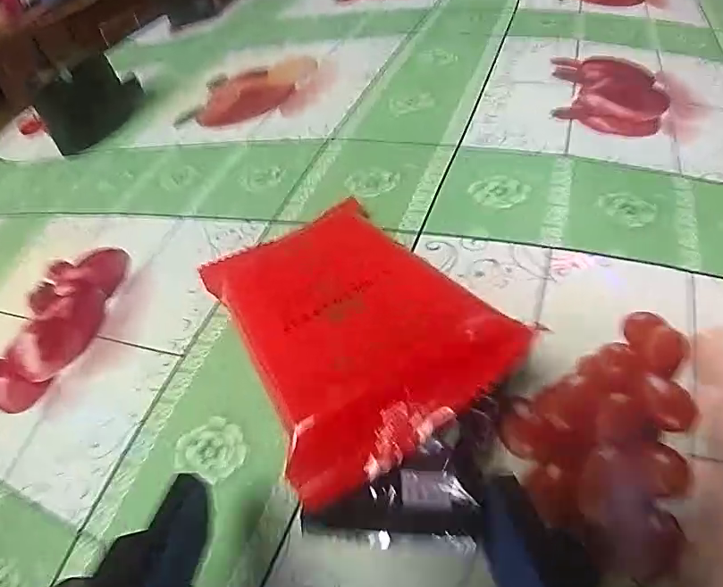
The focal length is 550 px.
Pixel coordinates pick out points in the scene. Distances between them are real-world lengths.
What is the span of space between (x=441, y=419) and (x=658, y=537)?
0.203 ft

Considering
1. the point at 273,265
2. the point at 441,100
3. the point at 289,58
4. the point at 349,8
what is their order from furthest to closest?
the point at 349,8 → the point at 289,58 → the point at 441,100 → the point at 273,265

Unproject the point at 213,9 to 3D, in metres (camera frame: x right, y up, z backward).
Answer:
(-0.141, 0.281, -0.473)

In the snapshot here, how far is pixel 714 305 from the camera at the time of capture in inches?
5.84

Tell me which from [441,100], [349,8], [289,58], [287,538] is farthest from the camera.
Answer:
[349,8]

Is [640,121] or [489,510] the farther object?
[640,121]

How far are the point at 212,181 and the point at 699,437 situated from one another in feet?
0.730

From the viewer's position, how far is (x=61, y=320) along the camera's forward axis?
0.204m

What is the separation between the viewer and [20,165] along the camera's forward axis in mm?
341

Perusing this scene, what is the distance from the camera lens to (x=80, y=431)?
16.2 cm

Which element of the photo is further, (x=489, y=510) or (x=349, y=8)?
(x=349, y=8)

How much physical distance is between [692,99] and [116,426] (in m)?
0.295

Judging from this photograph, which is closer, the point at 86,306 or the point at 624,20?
the point at 86,306

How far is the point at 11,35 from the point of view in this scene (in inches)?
46.93

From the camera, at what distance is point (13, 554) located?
133mm

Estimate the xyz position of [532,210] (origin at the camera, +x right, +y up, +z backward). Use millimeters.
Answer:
(62, 31, -192)

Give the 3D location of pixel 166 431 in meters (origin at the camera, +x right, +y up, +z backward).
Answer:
(-0.059, -0.041, -0.156)

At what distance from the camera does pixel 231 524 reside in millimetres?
131

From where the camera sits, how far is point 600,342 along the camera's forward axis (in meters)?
0.148

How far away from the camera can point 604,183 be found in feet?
0.642

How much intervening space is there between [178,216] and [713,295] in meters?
0.214

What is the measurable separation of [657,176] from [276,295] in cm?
15.6

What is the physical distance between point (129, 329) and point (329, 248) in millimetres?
86
